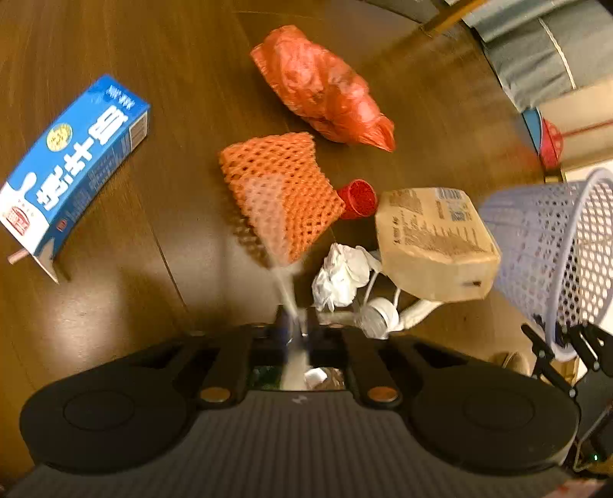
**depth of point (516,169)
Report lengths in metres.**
0.666 m.

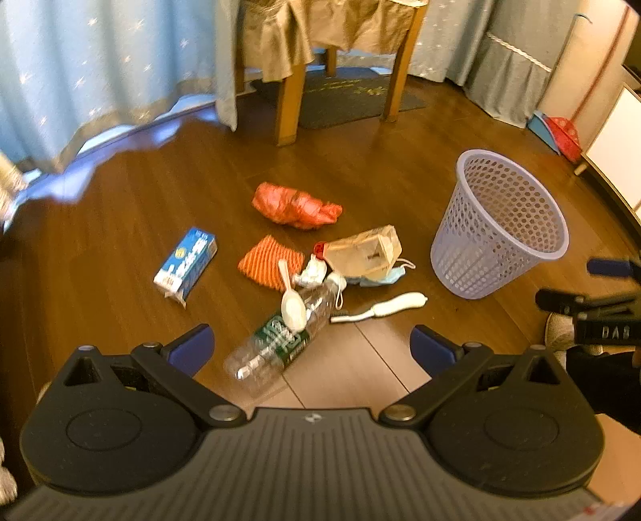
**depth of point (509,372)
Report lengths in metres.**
0.075 m.

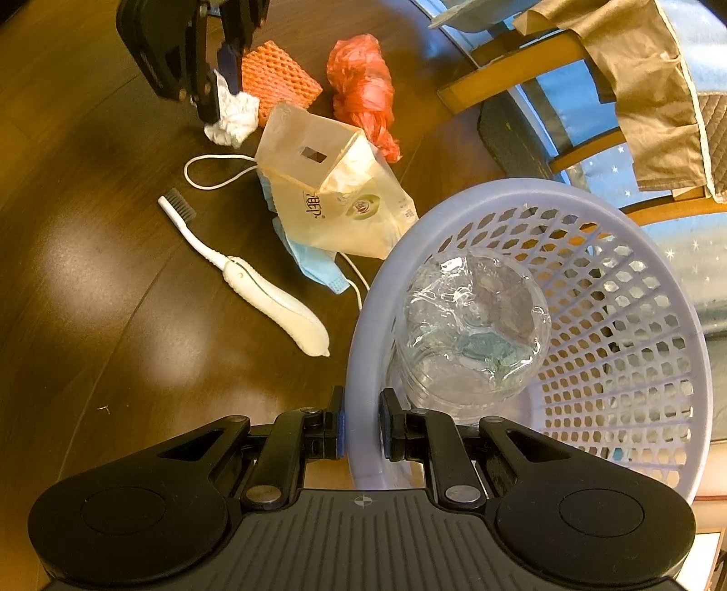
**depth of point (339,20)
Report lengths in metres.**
0.395 m.

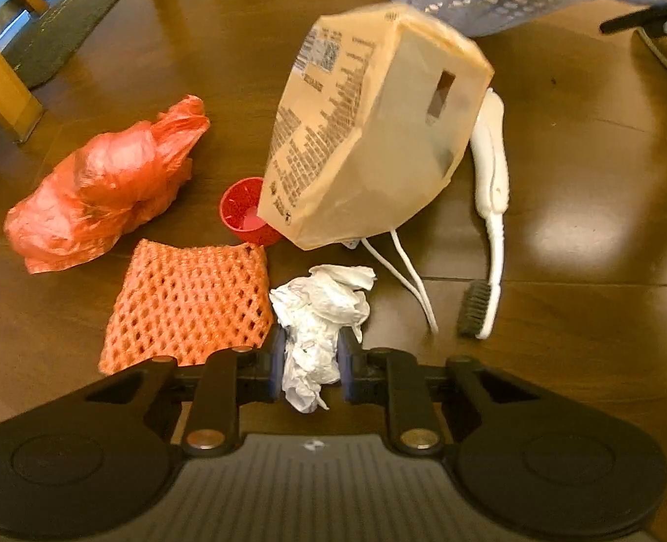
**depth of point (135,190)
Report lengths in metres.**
0.183 m.

